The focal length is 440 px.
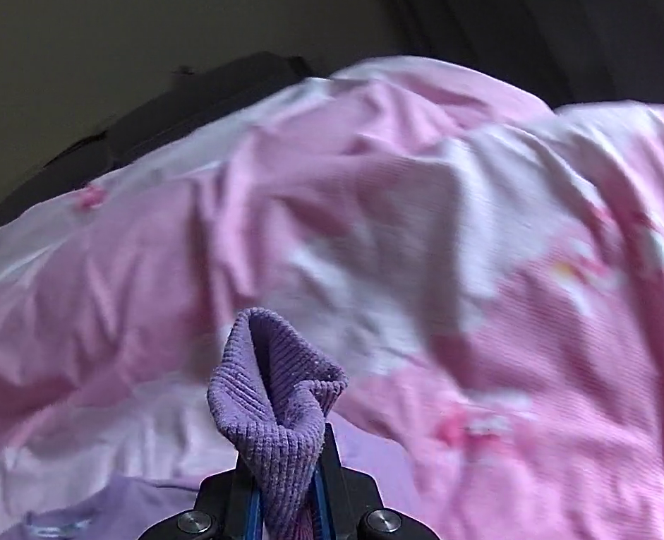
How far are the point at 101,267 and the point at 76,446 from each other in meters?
0.196

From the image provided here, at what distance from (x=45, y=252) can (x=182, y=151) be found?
0.784ft

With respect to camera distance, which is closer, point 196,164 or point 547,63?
point 196,164

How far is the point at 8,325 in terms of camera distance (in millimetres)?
429

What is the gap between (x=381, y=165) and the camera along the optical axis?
35.7cm

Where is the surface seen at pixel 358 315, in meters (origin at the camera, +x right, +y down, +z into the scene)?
(0.022, 0.037, 0.353)

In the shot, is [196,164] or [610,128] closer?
[610,128]

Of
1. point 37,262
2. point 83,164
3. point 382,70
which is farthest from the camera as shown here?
point 83,164

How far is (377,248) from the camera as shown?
1.168ft

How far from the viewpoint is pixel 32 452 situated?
36.0 cm

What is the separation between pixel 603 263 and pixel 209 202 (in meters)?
0.364

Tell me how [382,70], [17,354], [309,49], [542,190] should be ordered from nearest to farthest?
[542,190], [17,354], [382,70], [309,49]

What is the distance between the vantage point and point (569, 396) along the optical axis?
0.260 metres

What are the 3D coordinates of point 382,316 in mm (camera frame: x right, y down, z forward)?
(41, 37, 344)

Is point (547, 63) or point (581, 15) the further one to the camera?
point (547, 63)

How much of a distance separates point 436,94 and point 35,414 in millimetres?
633

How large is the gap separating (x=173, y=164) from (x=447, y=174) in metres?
0.392

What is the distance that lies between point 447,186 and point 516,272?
8.7cm

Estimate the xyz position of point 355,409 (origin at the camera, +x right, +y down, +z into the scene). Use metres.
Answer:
(0.018, 0.099, 0.300)

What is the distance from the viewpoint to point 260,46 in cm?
201.7

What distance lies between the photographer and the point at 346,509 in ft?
0.250

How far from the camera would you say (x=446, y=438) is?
0.267 metres

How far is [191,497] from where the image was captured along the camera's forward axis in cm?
28.7
